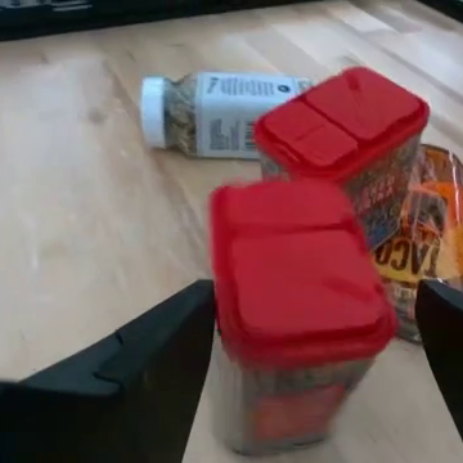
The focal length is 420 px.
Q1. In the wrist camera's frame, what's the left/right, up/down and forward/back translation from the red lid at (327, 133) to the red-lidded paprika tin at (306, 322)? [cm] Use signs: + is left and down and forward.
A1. [+1.2, +6.0, -6.0]

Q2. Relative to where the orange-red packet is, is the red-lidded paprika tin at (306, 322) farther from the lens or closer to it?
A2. closer

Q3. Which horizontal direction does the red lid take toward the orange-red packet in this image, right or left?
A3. right

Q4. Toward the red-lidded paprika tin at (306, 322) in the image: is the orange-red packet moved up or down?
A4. down

